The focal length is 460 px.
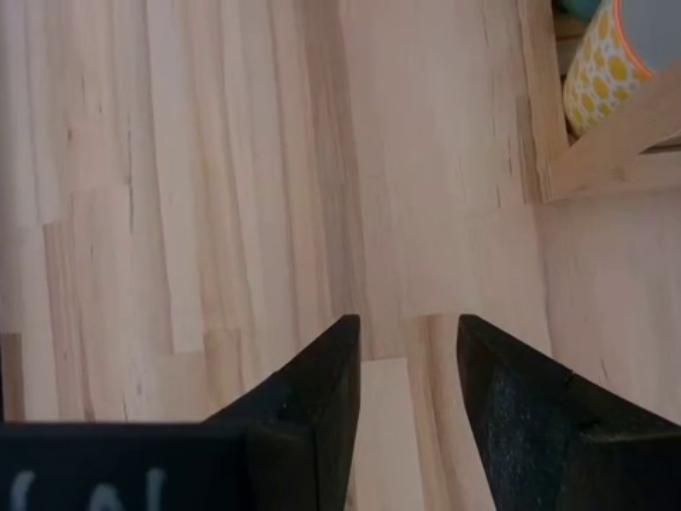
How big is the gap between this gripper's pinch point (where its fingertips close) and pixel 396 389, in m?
0.20

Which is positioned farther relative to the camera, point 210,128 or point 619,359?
point 210,128

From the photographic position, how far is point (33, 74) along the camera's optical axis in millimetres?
367

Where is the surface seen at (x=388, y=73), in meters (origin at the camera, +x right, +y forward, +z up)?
(0.034, 0.320, 0.127)

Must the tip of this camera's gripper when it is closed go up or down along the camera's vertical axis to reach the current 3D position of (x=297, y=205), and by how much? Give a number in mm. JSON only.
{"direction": "up", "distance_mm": 55}

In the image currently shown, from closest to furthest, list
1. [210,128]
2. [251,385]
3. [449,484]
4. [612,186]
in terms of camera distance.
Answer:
[612,186], [449,484], [251,385], [210,128]

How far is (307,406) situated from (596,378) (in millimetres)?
279

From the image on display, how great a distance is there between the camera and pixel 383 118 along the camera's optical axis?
1.042 ft

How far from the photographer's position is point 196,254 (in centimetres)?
33.2

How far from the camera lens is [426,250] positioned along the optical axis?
1.001 ft

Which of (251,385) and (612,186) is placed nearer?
(612,186)

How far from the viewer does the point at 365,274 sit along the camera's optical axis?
0.31m

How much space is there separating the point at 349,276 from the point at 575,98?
17.7 cm

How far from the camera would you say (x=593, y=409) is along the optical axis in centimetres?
6.1

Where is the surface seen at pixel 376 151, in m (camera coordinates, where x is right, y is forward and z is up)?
(0.025, 0.317, 0.072)

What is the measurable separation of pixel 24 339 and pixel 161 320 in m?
0.11

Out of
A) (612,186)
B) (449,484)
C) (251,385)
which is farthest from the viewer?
(251,385)

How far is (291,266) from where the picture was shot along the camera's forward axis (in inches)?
12.59

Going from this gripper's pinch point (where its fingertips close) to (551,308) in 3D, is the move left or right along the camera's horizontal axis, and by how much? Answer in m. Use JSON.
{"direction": "right", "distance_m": 0.119}

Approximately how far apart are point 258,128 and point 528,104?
0.614 feet

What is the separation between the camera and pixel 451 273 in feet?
0.99

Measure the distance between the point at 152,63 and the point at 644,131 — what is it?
0.33 meters

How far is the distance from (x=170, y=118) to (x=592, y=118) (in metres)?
0.28

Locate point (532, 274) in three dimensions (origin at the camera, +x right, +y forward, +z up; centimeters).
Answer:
(12.6, 29.2, -1.2)

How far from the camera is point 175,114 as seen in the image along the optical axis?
34.4cm

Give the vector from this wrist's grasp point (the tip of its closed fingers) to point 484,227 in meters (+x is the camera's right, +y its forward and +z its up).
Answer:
(0.078, 0.191, 0.039)

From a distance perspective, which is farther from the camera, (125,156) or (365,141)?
(125,156)
